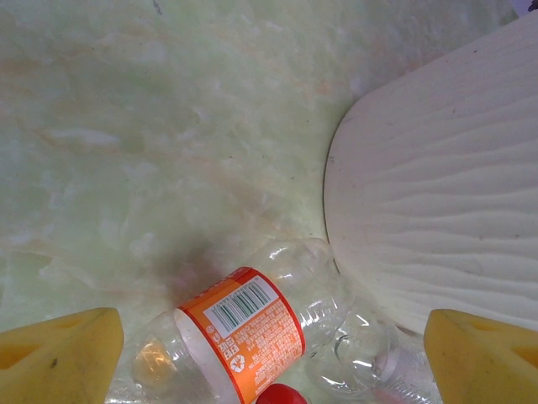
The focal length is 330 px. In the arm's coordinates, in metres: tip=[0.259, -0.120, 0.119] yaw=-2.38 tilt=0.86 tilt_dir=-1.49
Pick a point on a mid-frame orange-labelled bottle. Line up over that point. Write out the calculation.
Mid-frame orange-labelled bottle: pixel (217, 349)
Going straight down, the gripper lands at: (158, 273)
Gap right in the image ≈ 0.009 m
Gap up in the image ≈ -0.027 m
Image right, in the arm's axes = (cos(yaw), sin(yaw)) = (cos(-2.38), sin(-2.38)) = (-0.724, -0.690)
Image up, in the arm's axes = (-sin(yaw), cos(yaw)) = (0.690, -0.724)
Move = gap right × image right + gap up × image up = 0.009 × (-0.724, -0.690) + (-0.027) × (0.690, -0.724) = (-0.025, 0.013) m
New position = tip + move = (0.259, -0.120) + (-0.025, 0.013) = (0.234, -0.107) m
Length of the move = √((-0.025)² + 0.013²) = 0.028 m
Lined up before the move (within 0.02 m)? 0.028 ≥ 0.02, so no
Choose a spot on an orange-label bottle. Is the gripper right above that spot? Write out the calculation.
Orange-label bottle: pixel (247, 321)
Going straight down, the gripper lands at: (158, 273)
Gap right in the image ≈ 0.024 m
Gap up in the image ≈ -0.018 m
Image right, in the arm's axes = (cos(yaw), sin(yaw)) = (cos(-2.38), sin(-2.38)) = (-0.724, -0.690)
Image up, in the arm's axes = (-sin(yaw), cos(yaw)) = (0.690, -0.724)
Move = gap right × image right + gap up × image up = 0.024 × (-0.724, -0.690) + (-0.018) × (0.690, -0.724) = (-0.030, -0.004) m
New position = tip + move = (0.259, -0.120) + (-0.030, -0.004) = (0.229, -0.124) m
Length of the move = √((-0.030)² + (-0.004)²) = 0.030 m
Lined up (within 0.02 m)? 0.030 ≥ 0.02, so no
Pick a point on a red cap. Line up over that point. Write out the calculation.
Red cap: pixel (277, 389)
Going straight down, the gripper lands at: (158, 273)
Gap right in the image ≈ 0.062 m
Gap up in the image ≈ -0.064 m
Image right, in the arm's axes = (cos(yaw), sin(yaw)) = (cos(-2.38), sin(-2.38)) = (-0.724, -0.690)
Image up, in the arm's axes = (-sin(yaw), cos(yaw)) = (0.690, -0.724)
Move = gap right × image right + gap up × image up = 0.062 × (-0.724, -0.690) + (-0.064) × (0.690, -0.724) = (-0.089, 0.004) m
New position = tip + move = (0.259, -0.120) + (-0.089, 0.004) = (0.170, -0.116) m
Length of the move = √((-0.089)² + 0.004²) = 0.089 m
Lined up before the move (within 0.02 m)? 0.089 ≥ 0.02, so no
